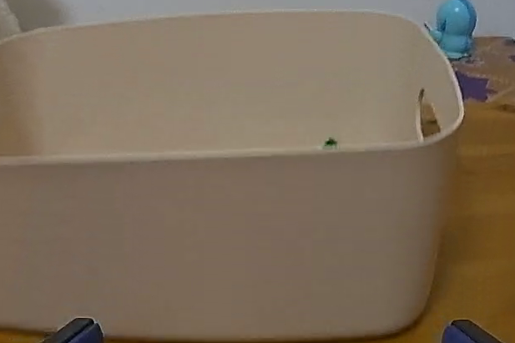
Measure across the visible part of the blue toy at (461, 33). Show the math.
Physical size: about 6.3 cm
Edge pixels: (440, 4), (473, 50)
Size in the image = sqrt((473 - 440)^2 + (50 - 4)^2) = 57 px
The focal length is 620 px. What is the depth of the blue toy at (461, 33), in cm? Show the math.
Distance = focal length * physical size / size in the image = 620 * 6.3 / 57 = 68.5 cm
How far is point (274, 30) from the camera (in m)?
0.424
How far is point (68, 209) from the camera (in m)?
0.260
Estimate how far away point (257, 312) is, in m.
0.295
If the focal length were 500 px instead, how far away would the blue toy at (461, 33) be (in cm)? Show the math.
Distance = focal length * physical size / size in the image = 500 * 6.3 / 57 = 55.3 cm
